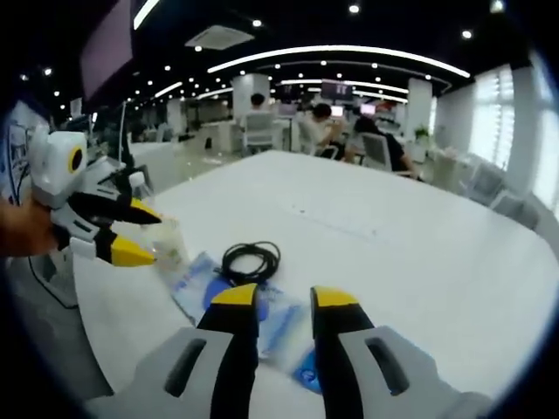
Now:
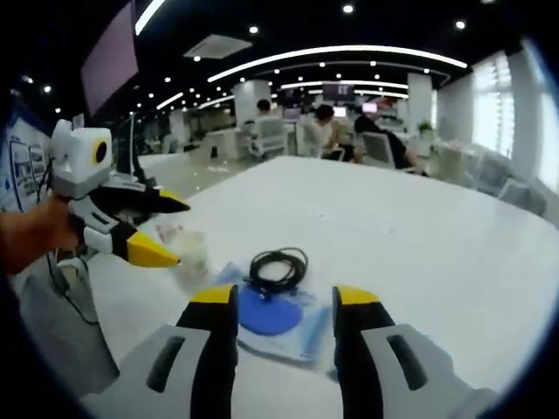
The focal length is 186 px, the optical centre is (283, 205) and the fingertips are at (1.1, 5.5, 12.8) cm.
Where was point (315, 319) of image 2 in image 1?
[282, 316]
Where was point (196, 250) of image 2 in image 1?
[170, 237]
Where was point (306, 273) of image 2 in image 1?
[277, 267]
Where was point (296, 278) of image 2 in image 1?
[267, 273]
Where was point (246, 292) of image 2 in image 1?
[215, 284]
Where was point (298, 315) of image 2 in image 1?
[265, 310]
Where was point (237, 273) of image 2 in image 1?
[209, 263]
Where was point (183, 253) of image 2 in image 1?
[159, 240]
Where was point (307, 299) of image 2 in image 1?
[274, 294]
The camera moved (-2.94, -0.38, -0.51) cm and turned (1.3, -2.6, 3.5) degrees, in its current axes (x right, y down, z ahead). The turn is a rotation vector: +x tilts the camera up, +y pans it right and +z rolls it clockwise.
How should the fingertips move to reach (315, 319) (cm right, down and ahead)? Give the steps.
Match in image 1: (282, 316)
Lens distortion: too large to triangulate
Estimated depth ~ 22.8 cm
Right of the camera ~ 4.7 cm
Down from the camera ~ 16.4 cm
From the fingertips = (right, down, depth) - fingertips = (4.7, 16.4, 22.8) - (1.1, 5.5, 12.8) = (3.6, 10.9, 10.0) cm
Between the fingers? no
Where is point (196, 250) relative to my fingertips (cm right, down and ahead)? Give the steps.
Match in image 1: (170, 237)
Lens distortion: too large to triangulate
Estimated depth ~ 28.8 cm
Right of the camera ~ -15.0 cm
Down from the camera ~ 7.6 cm
From the fingertips = (right, down, depth) - fingertips = (-15.0, 7.6, 28.8) - (1.1, 5.5, 12.8) = (-16.1, 2.1, 16.0) cm
Between the fingers? no
